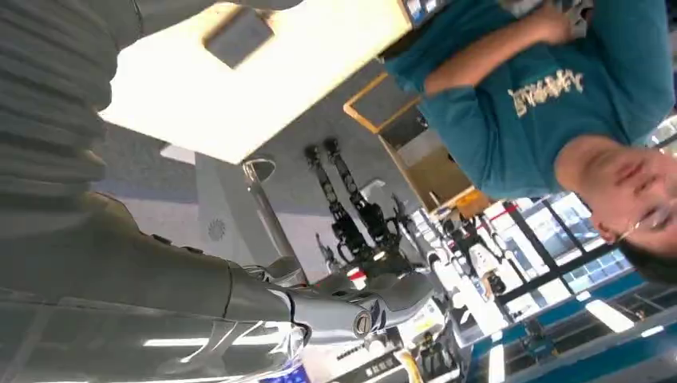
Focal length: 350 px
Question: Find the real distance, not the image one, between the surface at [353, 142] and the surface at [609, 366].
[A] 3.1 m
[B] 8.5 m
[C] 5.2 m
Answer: [A] 3.1 m

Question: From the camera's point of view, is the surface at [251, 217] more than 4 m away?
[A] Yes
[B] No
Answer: [B] No

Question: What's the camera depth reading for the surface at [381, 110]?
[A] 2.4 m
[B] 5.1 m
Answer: [A] 2.4 m

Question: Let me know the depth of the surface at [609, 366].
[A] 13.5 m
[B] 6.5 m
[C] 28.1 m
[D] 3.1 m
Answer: [D] 3.1 m

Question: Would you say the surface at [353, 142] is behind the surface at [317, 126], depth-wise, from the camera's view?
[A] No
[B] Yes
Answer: [B] Yes

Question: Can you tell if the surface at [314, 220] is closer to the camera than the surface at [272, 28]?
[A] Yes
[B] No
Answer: [B] No

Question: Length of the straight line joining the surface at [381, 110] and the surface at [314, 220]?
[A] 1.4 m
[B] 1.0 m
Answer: [A] 1.4 m

